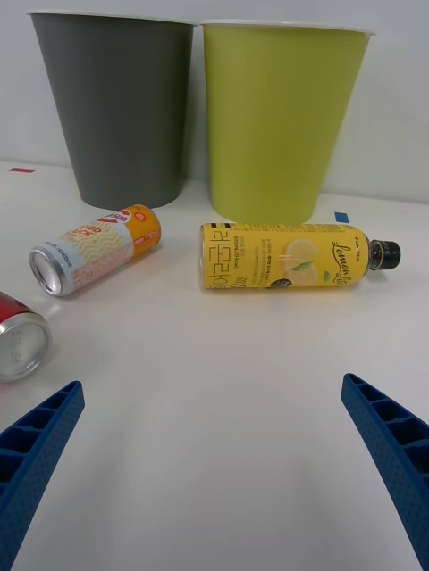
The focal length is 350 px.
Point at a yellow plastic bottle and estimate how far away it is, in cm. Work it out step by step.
Location: (286, 256)
Opposite edges: (300, 226), (300, 288)
Size in the image = 288 - 226 = 62 px
True size ~ 6.2 cm
Distance = focal length * true size / size in the image = 350 * 6.2 / 62 = 35.0 cm
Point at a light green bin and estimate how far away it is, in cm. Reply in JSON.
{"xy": [277, 126], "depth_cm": 39.9}
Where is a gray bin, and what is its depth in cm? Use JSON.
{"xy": [115, 117], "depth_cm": 42.9}
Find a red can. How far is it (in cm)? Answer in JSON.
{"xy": [19, 339], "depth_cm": 23.8}
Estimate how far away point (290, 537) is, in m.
0.18
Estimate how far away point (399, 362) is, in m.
0.29
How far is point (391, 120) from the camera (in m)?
0.53
